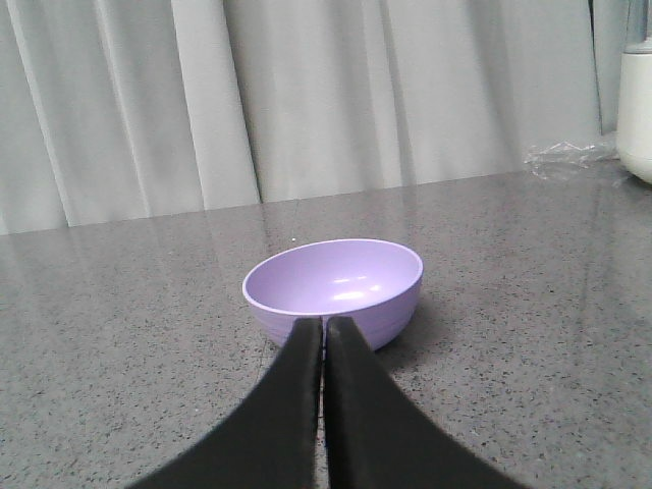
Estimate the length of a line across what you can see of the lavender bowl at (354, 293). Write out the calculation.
True size ≈ 12.5 cm
Edges: (242, 288), (417, 296)
Apparent size = √((417 − 242)² + (296 − 288)²) = 175 px
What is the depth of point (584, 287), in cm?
42.2
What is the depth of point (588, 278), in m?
0.437
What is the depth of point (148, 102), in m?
0.789
